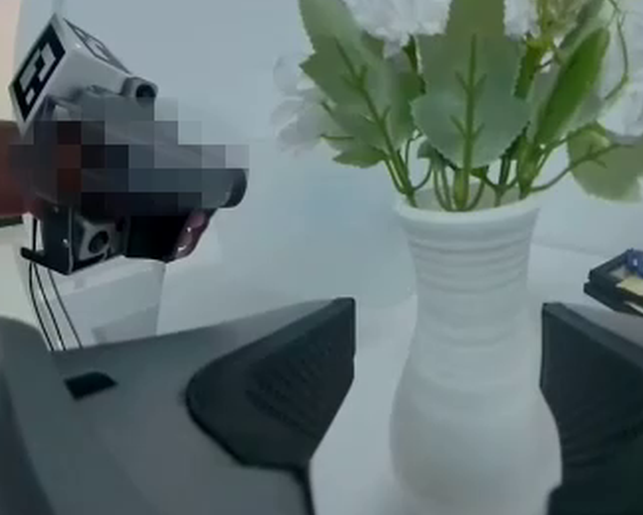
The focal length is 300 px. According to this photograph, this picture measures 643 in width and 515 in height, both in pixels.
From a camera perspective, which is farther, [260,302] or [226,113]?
[226,113]

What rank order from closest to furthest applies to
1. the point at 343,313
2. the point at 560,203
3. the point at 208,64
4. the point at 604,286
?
the point at 343,313 < the point at 604,286 < the point at 560,203 < the point at 208,64

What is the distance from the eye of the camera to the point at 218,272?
1.822 ft

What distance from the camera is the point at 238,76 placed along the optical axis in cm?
84.3

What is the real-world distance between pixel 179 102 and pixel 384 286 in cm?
78.3

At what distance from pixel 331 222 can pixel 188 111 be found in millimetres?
582

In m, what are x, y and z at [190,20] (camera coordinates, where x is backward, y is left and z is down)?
(-0.739, 0.450, -0.643)

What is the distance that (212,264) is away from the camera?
57.2 cm

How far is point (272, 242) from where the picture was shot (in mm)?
597

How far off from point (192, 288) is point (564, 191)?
0.635m

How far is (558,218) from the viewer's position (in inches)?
15.99

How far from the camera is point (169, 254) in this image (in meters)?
0.235

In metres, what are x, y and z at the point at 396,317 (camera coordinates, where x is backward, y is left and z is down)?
(-0.393, -0.093, 0.081)

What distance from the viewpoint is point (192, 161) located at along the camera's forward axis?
0.160m

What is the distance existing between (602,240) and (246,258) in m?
0.620

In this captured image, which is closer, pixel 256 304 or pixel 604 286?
pixel 604 286

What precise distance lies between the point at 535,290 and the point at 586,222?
0.539 feet

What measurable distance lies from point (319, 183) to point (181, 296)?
316 millimetres

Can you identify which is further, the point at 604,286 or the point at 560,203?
the point at 560,203

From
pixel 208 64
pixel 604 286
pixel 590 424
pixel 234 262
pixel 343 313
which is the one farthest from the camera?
pixel 208 64

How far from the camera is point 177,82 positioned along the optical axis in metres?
0.794

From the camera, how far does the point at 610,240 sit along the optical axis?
0.330 metres

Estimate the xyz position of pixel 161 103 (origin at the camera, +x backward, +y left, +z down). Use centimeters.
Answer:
(-80.1, 48.8, -39.3)
